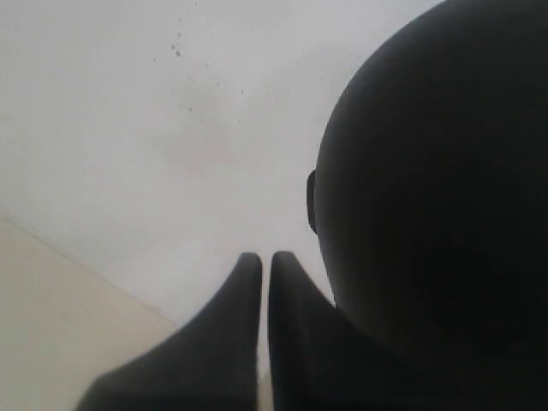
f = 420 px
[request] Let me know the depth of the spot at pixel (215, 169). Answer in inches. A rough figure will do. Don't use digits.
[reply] Twenty-three inches.
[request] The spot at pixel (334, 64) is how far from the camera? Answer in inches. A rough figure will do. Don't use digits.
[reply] Twenty-one inches.
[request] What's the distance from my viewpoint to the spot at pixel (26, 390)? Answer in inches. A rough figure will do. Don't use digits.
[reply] Seventeen inches.
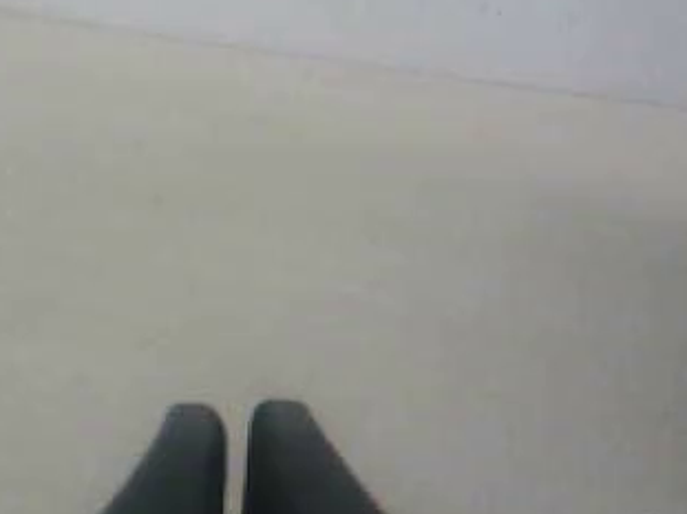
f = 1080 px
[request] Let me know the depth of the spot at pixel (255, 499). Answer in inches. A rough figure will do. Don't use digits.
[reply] Four inches.
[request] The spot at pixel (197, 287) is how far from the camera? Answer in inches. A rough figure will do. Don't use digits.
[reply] Eighteen inches.
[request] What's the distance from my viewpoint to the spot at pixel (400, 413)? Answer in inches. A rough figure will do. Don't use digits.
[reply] Seventeen inches.
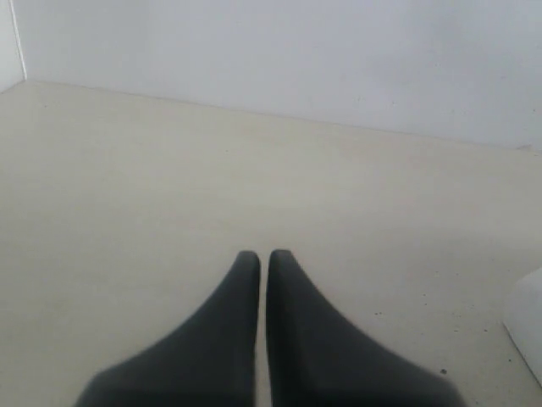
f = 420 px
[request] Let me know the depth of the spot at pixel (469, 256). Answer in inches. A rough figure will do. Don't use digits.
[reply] Seventeen inches.
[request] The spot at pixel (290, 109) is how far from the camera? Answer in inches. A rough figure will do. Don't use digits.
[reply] Twenty-seven inches.
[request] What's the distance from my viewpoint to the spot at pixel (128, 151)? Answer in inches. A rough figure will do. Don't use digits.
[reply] Twenty-two inches.
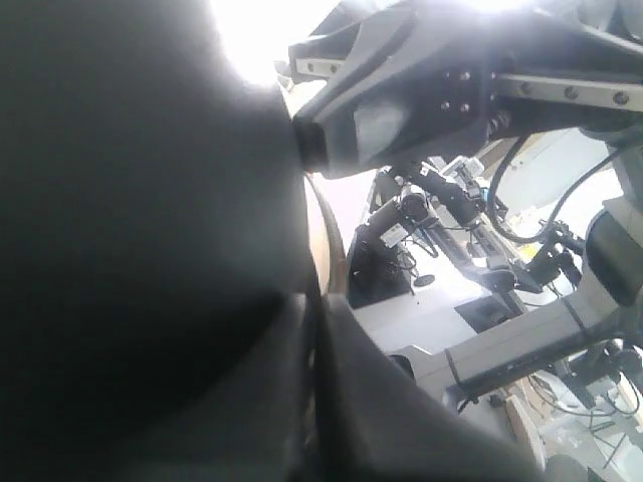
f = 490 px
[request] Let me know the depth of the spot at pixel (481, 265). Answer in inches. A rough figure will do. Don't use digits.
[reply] Forty-six inches.
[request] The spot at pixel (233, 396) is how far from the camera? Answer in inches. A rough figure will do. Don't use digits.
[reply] Three inches.
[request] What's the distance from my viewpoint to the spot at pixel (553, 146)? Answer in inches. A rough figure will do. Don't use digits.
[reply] One hundred sixty-six inches.
